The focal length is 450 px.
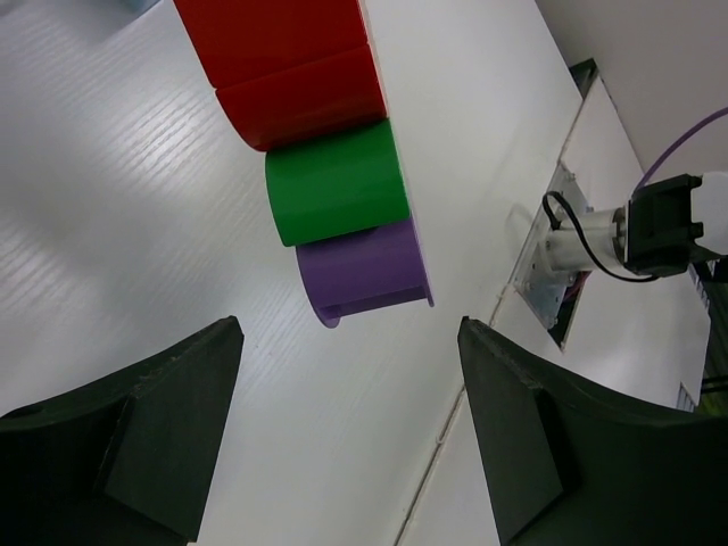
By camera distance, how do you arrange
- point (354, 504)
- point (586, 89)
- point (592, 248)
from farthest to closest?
point (586, 89) → point (592, 248) → point (354, 504)

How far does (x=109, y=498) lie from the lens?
0.247 ft

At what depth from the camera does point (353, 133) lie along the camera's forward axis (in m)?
0.10

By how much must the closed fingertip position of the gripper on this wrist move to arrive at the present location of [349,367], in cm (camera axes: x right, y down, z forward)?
(-0.7, 5.3, 18.8)

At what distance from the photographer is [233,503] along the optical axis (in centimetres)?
27.3

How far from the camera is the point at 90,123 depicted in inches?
9.44

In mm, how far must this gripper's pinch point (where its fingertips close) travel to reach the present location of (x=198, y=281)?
155

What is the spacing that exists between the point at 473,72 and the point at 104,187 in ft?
1.24

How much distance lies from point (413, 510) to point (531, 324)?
23.7 centimetres

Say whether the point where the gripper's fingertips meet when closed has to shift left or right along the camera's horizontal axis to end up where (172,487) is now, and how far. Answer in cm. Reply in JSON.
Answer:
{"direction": "left", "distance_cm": 3.7}

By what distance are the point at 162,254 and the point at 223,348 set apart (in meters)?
0.15

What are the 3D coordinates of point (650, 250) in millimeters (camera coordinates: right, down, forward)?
(268, -22, 420)

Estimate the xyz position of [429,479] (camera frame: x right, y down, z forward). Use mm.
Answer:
(52, 175, 377)

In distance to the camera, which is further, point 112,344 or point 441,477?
point 441,477

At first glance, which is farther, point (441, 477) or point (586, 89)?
point (586, 89)

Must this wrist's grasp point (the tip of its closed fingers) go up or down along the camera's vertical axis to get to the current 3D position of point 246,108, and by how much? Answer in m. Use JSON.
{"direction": "up", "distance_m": 0.052}

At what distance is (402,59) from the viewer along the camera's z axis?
399mm

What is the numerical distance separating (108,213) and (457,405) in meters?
0.32

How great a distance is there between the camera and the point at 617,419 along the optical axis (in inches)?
2.53

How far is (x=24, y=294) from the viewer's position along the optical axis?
216 millimetres

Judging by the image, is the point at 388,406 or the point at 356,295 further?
the point at 388,406

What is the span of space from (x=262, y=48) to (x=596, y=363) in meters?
0.62

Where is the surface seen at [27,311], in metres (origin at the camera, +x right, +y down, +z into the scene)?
(-0.167, 0.018, 0.216)

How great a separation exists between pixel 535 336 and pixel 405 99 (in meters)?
0.29

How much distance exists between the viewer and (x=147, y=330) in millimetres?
250

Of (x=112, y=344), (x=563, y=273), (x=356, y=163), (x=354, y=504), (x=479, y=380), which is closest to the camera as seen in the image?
(x=356, y=163)

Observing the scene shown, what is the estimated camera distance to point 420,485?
1.226 ft
